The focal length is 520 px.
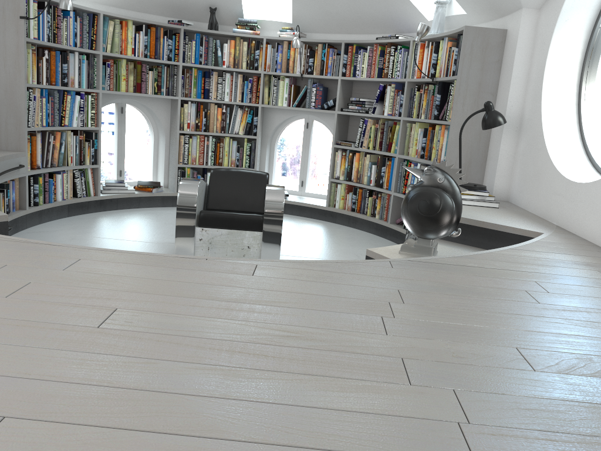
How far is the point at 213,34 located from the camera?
20.0 feet

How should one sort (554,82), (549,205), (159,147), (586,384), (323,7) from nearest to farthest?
(586,384) < (549,205) < (554,82) < (323,7) < (159,147)

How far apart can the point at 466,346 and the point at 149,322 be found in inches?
33.7

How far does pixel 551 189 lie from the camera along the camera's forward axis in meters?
3.47

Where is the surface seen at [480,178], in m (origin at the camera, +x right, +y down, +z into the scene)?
(1.54, -0.27, 4.46)

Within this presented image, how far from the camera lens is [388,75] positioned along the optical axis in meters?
5.43

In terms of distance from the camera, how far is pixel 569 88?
375cm

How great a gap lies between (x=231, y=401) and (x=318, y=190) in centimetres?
2936

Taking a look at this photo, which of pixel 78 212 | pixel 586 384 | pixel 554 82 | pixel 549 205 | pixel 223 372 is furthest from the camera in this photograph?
pixel 78 212

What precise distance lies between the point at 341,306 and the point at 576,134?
9.37 feet

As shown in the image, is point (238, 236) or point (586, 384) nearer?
point (586, 384)

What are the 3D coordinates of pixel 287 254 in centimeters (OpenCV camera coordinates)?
(-12, 40, 462)

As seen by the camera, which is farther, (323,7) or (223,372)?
(323,7)

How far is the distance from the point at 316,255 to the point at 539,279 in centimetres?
271

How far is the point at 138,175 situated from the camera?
81.0 feet

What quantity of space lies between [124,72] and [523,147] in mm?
4045

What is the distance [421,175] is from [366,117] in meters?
3.23

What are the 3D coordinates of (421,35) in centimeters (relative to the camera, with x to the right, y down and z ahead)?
(108, -155, 463)

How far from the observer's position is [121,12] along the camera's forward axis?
5.70 metres

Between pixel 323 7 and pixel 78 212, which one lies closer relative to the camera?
pixel 78 212

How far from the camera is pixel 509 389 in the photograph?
1204mm

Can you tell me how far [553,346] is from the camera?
1465 millimetres

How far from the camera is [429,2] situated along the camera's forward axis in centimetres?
518
